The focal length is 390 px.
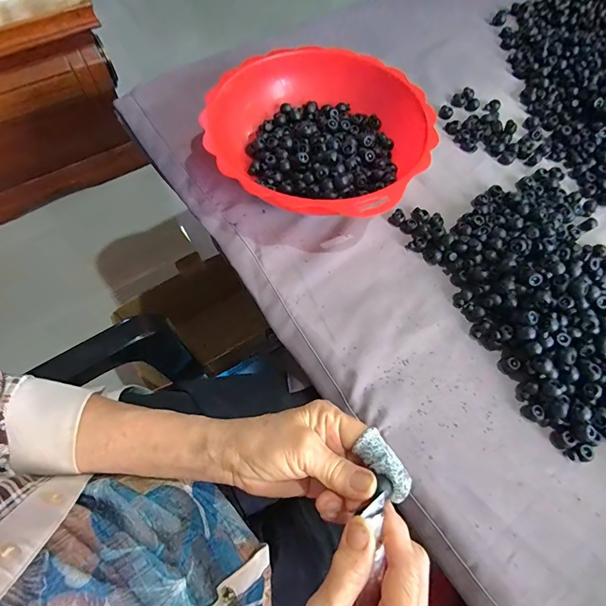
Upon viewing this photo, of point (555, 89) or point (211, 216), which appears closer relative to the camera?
point (211, 216)

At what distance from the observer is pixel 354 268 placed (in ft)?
1.376

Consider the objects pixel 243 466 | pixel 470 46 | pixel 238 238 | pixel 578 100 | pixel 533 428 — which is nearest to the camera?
pixel 243 466

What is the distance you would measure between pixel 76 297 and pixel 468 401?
123.6cm

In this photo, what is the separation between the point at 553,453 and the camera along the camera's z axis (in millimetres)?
341

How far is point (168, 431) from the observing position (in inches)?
11.12

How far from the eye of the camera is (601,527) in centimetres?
31.8

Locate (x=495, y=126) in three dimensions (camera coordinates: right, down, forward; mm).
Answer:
(249, -229, 509)

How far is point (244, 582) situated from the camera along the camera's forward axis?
0.972 feet

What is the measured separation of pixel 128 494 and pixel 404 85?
49.9 centimetres

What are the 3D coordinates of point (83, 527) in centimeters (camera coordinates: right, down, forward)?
(-14.3, 14.6, 25.5)

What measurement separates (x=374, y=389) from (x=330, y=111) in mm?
347

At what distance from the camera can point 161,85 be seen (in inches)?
21.63

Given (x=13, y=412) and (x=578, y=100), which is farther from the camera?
(x=578, y=100)

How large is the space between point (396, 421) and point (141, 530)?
0.709ft

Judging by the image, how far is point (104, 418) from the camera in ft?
0.952

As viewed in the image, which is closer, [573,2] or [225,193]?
[225,193]

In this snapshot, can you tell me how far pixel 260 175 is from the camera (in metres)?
0.443

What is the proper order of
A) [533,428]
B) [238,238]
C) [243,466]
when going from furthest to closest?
[238,238] > [533,428] > [243,466]

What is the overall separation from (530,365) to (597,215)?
24.3cm

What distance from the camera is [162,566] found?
0.255 meters

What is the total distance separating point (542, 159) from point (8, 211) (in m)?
1.283

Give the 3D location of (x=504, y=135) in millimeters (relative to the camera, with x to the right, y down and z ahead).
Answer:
(257, -214, 501)
